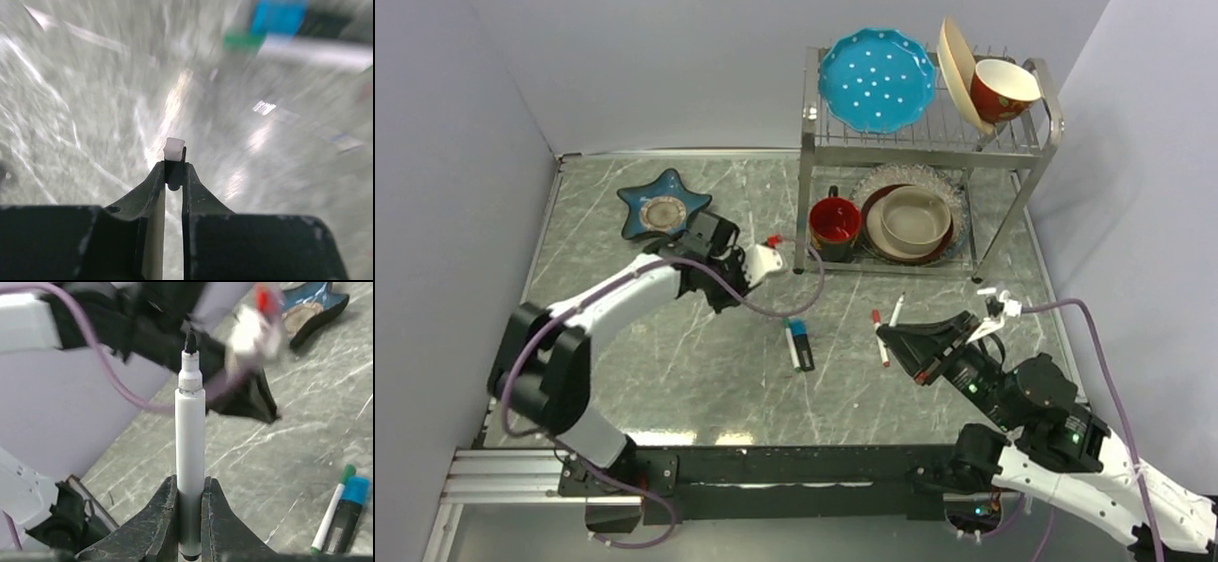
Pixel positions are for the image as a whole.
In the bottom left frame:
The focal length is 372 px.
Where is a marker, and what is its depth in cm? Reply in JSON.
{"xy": [351, 517], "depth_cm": 41.2}
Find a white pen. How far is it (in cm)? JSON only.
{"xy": [189, 453], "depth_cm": 11.9}
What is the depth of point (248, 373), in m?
0.385
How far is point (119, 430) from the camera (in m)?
0.899
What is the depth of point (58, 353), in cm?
77.5
